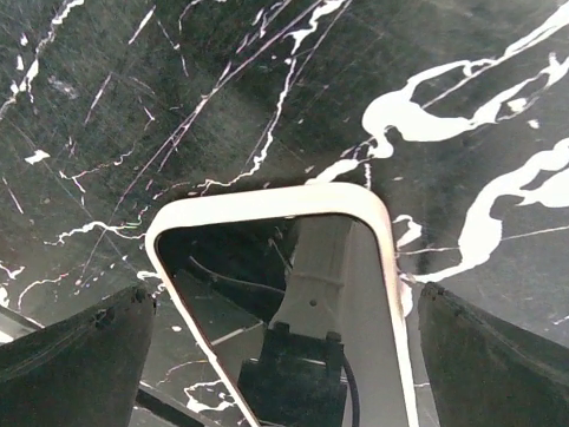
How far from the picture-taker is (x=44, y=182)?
149 mm

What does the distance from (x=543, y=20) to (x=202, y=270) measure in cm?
11.2

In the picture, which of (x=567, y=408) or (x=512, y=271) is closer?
(x=567, y=408)

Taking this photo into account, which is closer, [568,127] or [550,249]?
[568,127]

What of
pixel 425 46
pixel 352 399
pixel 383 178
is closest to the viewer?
pixel 425 46

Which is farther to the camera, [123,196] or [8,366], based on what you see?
[123,196]

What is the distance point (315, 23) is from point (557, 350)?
0.09 m

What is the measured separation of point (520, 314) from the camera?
156 millimetres

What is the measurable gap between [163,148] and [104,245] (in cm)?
5.2

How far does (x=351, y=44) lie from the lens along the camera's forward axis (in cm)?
10.8

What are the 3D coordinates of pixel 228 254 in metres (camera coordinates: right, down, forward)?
(-0.017, 0.013, 0.142)

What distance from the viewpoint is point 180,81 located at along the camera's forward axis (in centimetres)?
12.0

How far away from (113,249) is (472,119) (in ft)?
0.41

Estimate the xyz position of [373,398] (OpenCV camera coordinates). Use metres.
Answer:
(0.036, 0.075, 0.185)

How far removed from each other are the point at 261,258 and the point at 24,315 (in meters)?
0.13

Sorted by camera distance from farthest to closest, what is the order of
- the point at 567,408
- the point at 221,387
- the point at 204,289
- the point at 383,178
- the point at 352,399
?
the point at 221,387
the point at 352,399
the point at 204,289
the point at 383,178
the point at 567,408

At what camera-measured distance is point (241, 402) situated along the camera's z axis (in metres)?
0.20

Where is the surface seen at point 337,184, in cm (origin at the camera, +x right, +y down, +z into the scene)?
(1.5, -0.8, 12.9)

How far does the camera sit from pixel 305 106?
11.9 centimetres

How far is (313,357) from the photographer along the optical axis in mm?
174

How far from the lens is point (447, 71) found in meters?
0.11

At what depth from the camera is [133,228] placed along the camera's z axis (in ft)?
0.51

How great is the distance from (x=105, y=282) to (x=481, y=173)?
0.453ft
